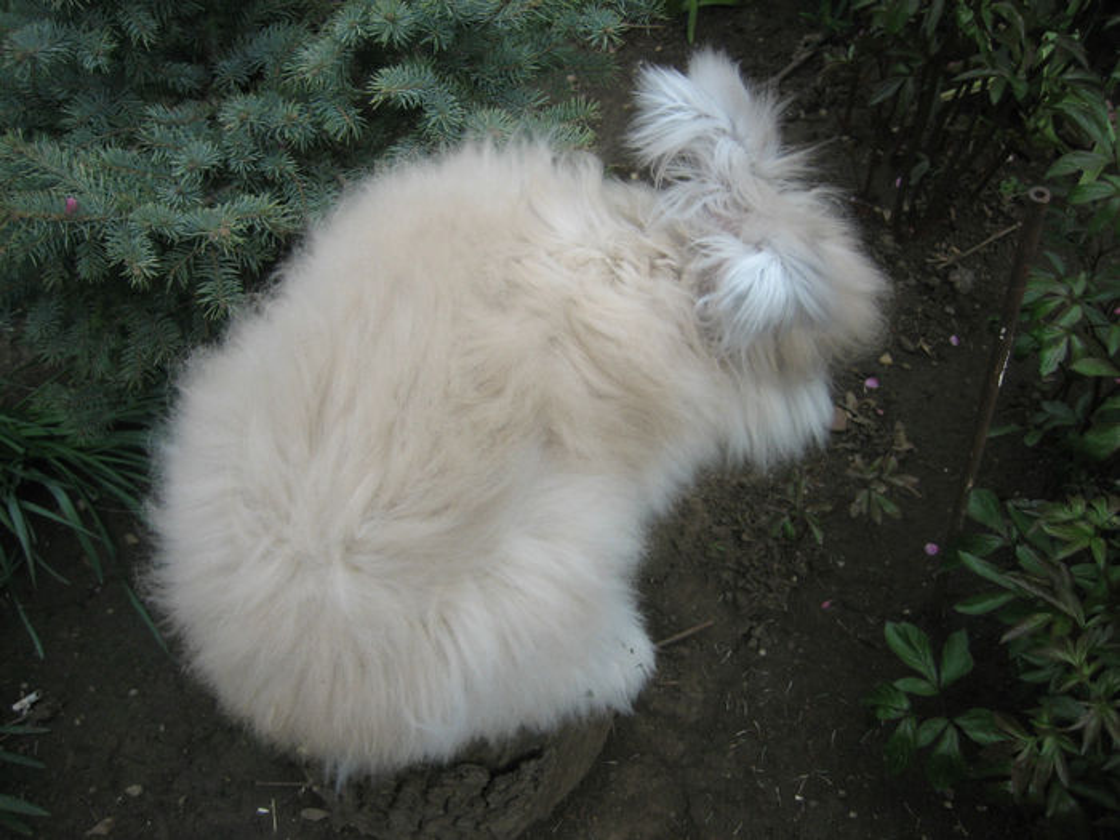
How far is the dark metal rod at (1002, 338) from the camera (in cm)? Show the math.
Endpoints: (1043, 186), (960, 528)
Real span ≈ 19.2 cm
Span in the image = √((1043 - 960)² + (528 - 186)²) = 352 px
Focal length ≈ 1110 px
Depth = focal length × real span / span in the image = 1110 × 19.2 / 352 = 60.5 cm
